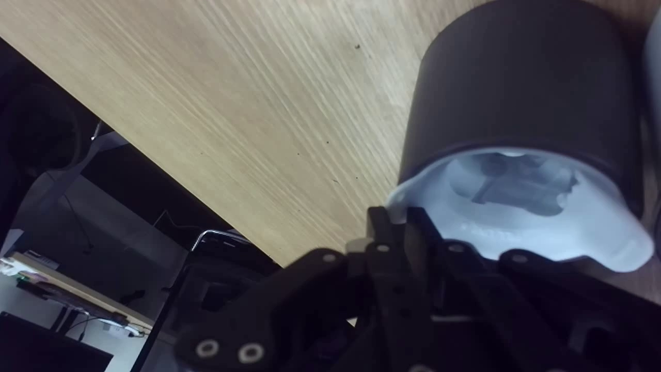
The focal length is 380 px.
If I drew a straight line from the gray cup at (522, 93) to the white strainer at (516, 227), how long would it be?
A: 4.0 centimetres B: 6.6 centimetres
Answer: B
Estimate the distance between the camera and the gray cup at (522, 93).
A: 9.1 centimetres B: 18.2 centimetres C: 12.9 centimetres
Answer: C
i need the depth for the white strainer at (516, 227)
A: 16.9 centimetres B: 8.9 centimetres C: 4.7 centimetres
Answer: A
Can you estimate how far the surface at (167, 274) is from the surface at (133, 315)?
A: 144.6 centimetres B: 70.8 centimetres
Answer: B
